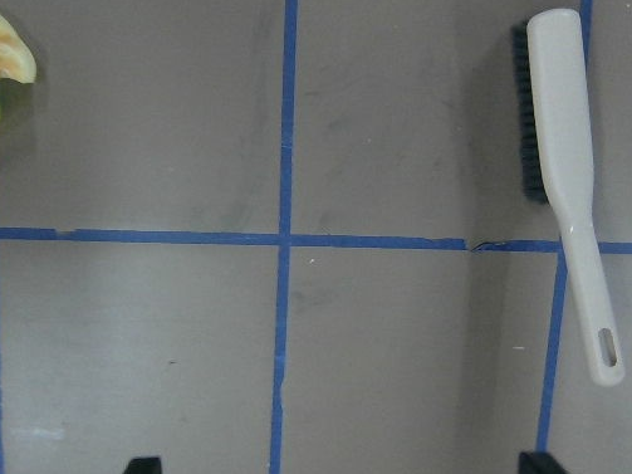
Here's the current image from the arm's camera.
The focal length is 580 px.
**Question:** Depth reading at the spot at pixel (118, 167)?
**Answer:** 0.471 meters.

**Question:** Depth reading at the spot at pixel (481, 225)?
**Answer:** 0.495 meters.

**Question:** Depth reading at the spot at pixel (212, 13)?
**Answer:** 0.460 meters.

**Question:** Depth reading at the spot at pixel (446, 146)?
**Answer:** 0.484 meters.

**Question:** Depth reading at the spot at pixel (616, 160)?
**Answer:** 0.494 meters.

